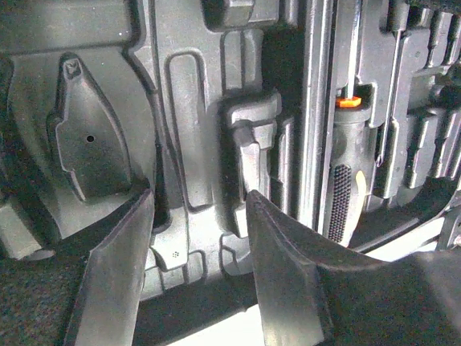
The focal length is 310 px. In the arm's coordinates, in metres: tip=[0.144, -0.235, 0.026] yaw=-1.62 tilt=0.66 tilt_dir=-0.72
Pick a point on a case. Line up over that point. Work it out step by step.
Case: at (189, 81)
Spot straight below the gripper: (192, 191)
Offset right in the picture ≈ 0.000 m
Offset up in the picture ≈ 0.052 m
Picture right, in the arm's axes = (cos(yaw), sin(yaw)) = (cos(-1.62), sin(-1.62)) = (-0.049, -0.999)
Picture up, in the arm's axes = (-sin(yaw), cos(yaw)) = (0.999, -0.049)
Move = offset right × picture right + offset up × picture up = 0.000 × (-0.049, -0.999) + 0.052 × (0.999, -0.049) = (0.052, -0.003) m
New position = tip + move = (0.144, -0.235) + (0.052, -0.003) = (0.196, -0.238) m
Distance to move = √(0.052² + (-0.003)²) = 0.052 m
Lined up before moving (within 0.02 m)? 0.052 ≥ 0.02, so no
